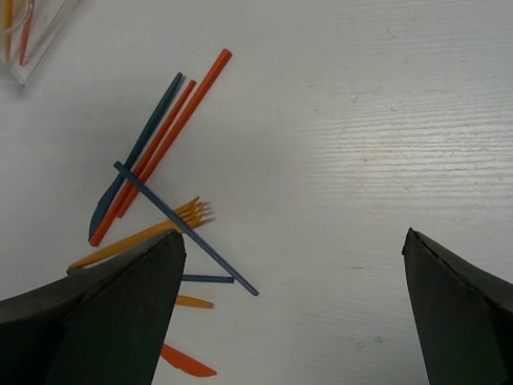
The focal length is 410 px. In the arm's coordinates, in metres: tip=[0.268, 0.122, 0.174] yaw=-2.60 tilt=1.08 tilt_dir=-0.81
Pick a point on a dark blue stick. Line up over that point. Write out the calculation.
Dark blue stick: at (120, 167)
Going straight down, the gripper lands at: (386, 248)
Gap right in the picture: about -0.251 m
Gap up in the picture: about 0.077 m
Picture right, in the arm's axes = (cos(yaw), sin(yaw)) = (cos(-2.60), sin(-2.60)) = (-0.857, -0.516)
Picture up, in the arm's axes = (-sin(yaw), cos(yaw)) = (0.516, -0.857)
Move = gap right * picture right + gap up * picture up = -0.251 * (-0.857, -0.516) + 0.077 * (0.516, -0.857) = (0.255, 0.064) m
Goal = tip + move = (0.268, 0.122) + (0.255, 0.064) = (0.523, 0.186) m
Length of the move = sqrt(0.255^2 + 0.064^2) = 0.263 m
Already lined up (within 0.02 m)? 0.263 >= 0.02, so no
